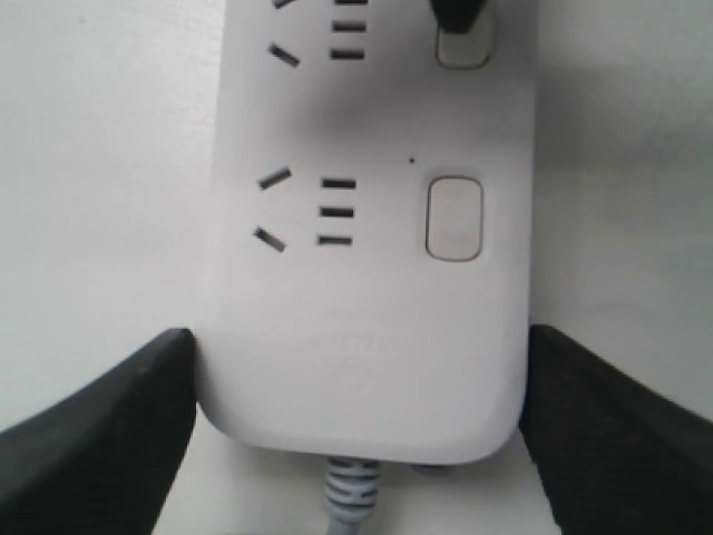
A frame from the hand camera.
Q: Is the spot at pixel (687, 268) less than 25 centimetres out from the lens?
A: yes
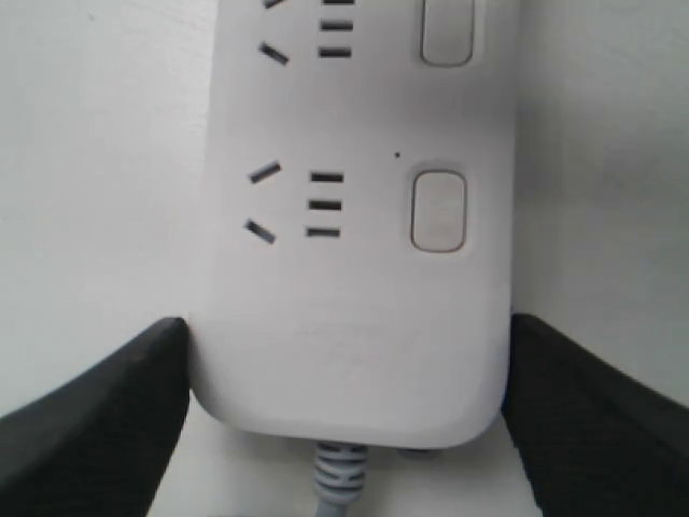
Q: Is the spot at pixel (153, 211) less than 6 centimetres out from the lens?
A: no
